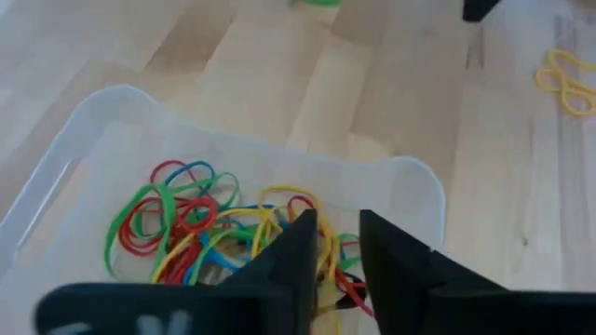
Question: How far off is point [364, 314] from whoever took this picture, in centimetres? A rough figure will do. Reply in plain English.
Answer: That's 20 cm.

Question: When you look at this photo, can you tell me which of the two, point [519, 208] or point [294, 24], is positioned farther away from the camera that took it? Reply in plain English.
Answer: Point [294, 24] is the more distant one.

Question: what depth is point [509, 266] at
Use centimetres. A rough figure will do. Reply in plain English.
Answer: It's about 23 cm away.

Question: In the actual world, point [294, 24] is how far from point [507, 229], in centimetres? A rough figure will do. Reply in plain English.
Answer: Around 26 cm.

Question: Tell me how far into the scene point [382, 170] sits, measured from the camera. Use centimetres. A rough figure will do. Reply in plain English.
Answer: 25 cm or so.

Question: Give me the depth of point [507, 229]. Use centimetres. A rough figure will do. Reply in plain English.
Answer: I'd say 24 cm.

